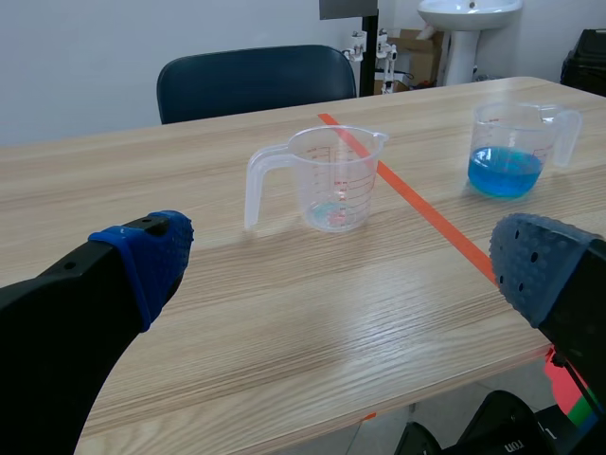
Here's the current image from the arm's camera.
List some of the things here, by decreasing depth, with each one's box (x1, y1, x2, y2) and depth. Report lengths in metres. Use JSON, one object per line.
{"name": "cardboard box", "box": [387, 29, 443, 86], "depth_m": 2.469}
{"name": "cardboard box", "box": [374, 80, 409, 95], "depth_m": 2.451}
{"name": "dark blue chair", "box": [157, 46, 356, 124], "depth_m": 0.819}
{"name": "clear plastic measuring cup", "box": [468, 103, 582, 197], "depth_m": 0.389}
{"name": "clear plastic measuring cup", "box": [245, 126, 388, 232], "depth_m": 0.321}

